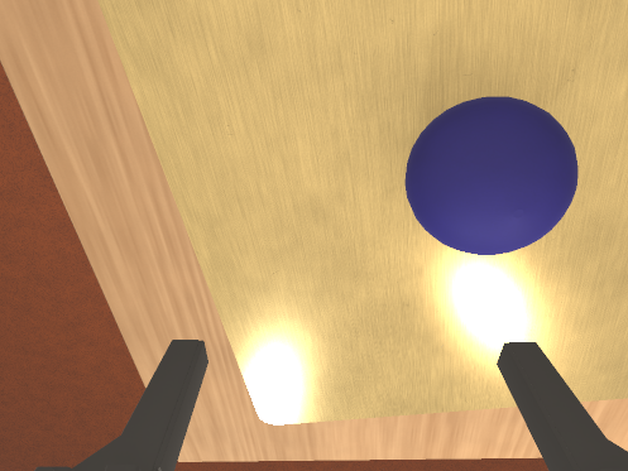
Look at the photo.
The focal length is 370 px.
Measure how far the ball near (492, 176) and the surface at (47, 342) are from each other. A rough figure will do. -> about 1862 mm
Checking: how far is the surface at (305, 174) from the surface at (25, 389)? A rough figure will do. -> about 2088 mm
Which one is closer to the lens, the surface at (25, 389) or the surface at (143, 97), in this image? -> the surface at (143, 97)
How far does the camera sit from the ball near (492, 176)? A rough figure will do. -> about 129 mm
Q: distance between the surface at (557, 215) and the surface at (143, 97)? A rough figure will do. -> about 188 mm
